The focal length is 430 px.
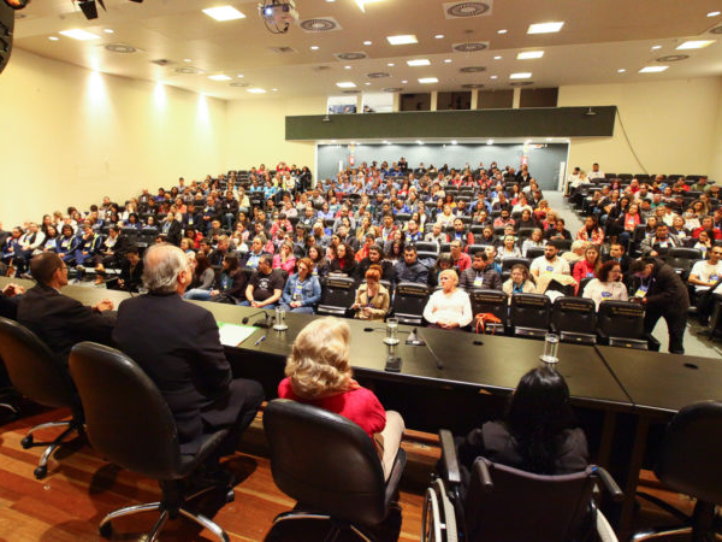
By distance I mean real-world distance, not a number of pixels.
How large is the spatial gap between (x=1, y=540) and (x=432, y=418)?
88.8 inches

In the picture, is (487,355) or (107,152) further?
(107,152)

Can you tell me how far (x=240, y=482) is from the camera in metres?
2.32

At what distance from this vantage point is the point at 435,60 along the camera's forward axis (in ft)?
36.8

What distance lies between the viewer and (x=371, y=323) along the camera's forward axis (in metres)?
2.98

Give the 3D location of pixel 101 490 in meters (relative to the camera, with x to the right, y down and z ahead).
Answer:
(-1.39, 1.18, 2.17)

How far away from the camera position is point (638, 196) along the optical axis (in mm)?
11150

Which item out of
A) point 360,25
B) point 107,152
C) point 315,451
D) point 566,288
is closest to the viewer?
point 315,451

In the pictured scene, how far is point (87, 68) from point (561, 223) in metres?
12.2

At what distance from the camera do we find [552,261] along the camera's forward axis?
5.47 meters

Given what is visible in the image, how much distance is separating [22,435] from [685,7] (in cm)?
962

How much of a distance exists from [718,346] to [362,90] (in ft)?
44.3

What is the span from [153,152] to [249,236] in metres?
7.29

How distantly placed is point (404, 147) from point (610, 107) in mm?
7245

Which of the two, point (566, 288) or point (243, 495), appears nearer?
point (243, 495)

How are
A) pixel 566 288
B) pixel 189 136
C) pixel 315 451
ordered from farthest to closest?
pixel 189 136 → pixel 566 288 → pixel 315 451

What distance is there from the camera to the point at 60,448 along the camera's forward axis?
8.15 feet

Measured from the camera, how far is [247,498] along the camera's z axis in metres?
2.20

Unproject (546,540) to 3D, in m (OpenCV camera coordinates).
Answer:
(0.61, 0.90, 1.49)

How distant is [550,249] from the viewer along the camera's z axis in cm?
536

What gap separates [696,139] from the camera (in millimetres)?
14524

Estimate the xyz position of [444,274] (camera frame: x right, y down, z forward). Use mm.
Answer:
(757, 29, 4060)

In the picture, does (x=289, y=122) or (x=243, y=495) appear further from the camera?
(x=289, y=122)
